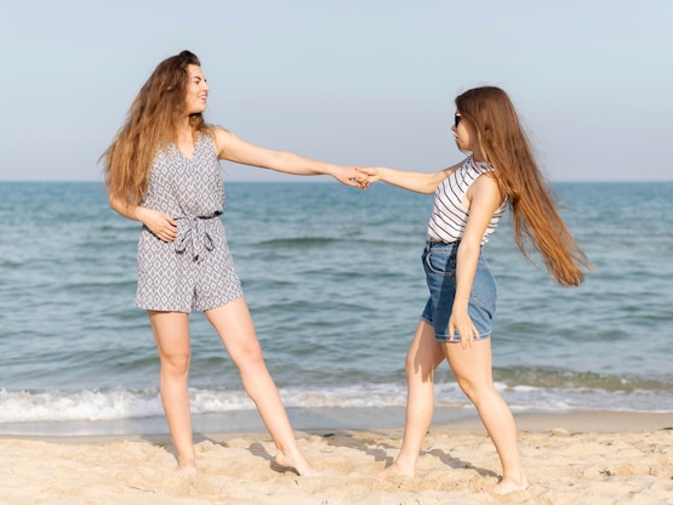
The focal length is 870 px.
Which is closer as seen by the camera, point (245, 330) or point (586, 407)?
point (245, 330)

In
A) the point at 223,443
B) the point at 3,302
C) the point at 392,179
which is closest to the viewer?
the point at 392,179

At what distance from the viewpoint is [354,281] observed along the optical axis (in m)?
15.3

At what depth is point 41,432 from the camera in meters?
6.50

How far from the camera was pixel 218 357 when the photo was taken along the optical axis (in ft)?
28.9

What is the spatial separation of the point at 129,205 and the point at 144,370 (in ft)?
15.1

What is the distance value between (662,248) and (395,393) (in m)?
15.7

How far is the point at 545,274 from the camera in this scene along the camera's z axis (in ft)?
50.1

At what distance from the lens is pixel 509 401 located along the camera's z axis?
7492mm

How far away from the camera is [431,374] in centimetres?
425

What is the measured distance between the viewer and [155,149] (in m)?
4.16

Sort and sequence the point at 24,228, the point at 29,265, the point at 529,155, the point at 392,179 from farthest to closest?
the point at 24,228 > the point at 29,265 > the point at 392,179 > the point at 529,155

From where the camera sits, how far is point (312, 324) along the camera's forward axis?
10.8 metres

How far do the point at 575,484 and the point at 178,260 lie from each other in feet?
7.43

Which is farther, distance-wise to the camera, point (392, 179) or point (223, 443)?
point (223, 443)

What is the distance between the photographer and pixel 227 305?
430 cm

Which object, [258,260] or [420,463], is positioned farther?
[258,260]

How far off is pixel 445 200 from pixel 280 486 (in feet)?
5.29

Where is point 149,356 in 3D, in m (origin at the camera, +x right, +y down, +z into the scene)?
(-1.93, 1.07, 9.02)

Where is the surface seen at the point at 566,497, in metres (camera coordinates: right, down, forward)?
(1.09, 1.16, 4.16)

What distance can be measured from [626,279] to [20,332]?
395 inches

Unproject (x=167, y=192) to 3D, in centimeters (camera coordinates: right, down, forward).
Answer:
(-81, -29, 420)

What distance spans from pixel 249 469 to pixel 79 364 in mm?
4461
